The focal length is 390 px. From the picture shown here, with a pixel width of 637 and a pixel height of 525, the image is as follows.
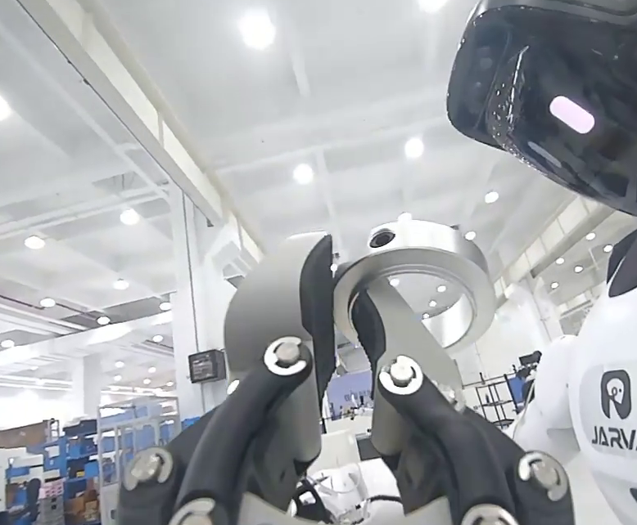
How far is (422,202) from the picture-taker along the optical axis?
734.7 cm

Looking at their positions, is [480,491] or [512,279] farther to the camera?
[512,279]

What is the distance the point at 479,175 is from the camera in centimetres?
686.1

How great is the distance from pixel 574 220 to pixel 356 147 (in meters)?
4.720

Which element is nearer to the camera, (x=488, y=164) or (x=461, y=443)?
(x=461, y=443)

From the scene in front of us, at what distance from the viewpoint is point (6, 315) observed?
711.0 centimetres

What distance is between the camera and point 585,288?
7.624m

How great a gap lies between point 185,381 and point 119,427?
42.89 inches

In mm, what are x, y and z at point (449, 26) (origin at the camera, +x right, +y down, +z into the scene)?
(1549, -2801, 4543)

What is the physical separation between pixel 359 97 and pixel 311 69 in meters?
0.783

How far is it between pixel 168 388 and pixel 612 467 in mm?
7931

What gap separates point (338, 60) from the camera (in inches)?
188.30

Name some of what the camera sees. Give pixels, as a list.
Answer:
- metal ring (431, 242)

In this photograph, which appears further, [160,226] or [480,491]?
[160,226]

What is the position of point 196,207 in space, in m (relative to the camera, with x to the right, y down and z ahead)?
(-1.974, -0.899, 6.515)

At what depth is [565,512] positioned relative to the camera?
64 mm

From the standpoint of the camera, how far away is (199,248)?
6.659 meters

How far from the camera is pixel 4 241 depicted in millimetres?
6080
